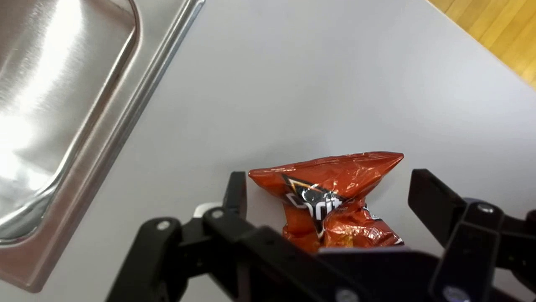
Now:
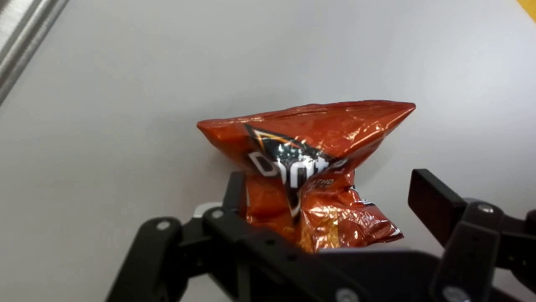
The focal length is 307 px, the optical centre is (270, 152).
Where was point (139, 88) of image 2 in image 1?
[204, 144]
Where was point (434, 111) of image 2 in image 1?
[429, 146]
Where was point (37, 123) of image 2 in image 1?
[137, 173]
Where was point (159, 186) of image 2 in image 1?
hidden
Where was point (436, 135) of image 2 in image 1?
[431, 164]
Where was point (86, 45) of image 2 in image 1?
[168, 118]
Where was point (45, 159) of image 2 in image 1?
[142, 197]
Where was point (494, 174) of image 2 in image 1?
[483, 192]
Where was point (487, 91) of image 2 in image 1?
[473, 128]
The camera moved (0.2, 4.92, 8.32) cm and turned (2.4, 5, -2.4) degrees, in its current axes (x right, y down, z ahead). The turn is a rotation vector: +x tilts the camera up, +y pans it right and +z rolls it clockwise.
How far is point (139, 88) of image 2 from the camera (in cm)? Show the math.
In image 1: (204, 144)
Lens distortion: small
Without the rotation = (204, 144) rotated by (-2.4, -5, 2.4) degrees = (176, 153)
Parallax in y = 153 - 88 = 65 px
Pixels from centre = 153 - 152 = 1 px
Depth = (focal length * move down - pixels from centre * move ahead) / parallax = (307 * 4.92 - 1 * 8.32) / 65 = (1510.44 - 8.32) / 65 = 1502.12 / 65 = 23.1 cm
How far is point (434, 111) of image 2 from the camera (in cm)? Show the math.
In image 1: (429, 146)
Lens distortion: small
Without the rotation = (429, 146) rotated by (-2.4, -5, 2.4) degrees = (396, 165)
Parallax in y = 165 - 111 = 54 px
Pixels from centre = 165 - 152 = 13 px
Depth = (focal length * move down - pixels from centre * move ahead) / parallax = (307 * 4.92 - 13 * 8.32) / 54 = (1510.44 - 108.16) / 54 = 1402.28 / 54 = 26.0 cm
